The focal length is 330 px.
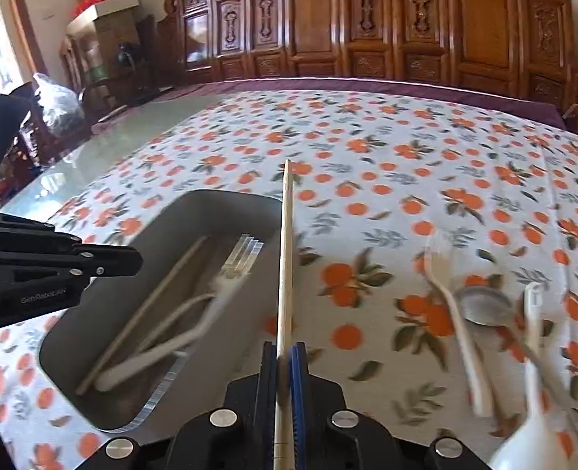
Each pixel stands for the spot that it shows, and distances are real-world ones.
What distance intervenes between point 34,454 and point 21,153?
4.229 ft

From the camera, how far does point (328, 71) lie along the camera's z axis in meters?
1.306

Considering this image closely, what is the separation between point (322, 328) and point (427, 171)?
0.250 meters

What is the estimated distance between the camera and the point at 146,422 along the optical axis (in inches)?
5.35

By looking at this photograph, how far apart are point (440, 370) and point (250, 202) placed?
0.199 m

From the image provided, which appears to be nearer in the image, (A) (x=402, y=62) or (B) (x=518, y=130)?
(B) (x=518, y=130)

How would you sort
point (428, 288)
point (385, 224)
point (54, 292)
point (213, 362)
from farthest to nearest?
point (385, 224) → point (428, 288) → point (213, 362) → point (54, 292)

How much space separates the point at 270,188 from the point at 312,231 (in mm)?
100

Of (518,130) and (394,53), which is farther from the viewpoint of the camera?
(394,53)

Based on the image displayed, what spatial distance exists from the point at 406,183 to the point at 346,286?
16.8 cm

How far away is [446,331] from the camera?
207mm

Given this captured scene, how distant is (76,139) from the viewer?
61.71 inches

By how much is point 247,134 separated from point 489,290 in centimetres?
44.9

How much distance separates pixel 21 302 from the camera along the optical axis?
0.362ft

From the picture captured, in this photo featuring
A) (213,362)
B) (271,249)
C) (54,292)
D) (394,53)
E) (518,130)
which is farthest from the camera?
(394,53)

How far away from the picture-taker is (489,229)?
0.279 metres

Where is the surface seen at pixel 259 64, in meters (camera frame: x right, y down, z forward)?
(-0.136, -0.831, 1.462)

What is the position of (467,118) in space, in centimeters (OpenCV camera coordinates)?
(31.4, -21.5, 50.4)

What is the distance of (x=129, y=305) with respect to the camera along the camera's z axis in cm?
25.9

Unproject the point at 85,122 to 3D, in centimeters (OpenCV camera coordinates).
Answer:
(-116.1, -68.3, 158.2)

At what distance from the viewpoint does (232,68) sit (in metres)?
1.549

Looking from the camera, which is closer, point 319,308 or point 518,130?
point 319,308

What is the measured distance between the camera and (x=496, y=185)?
33.6 centimetres
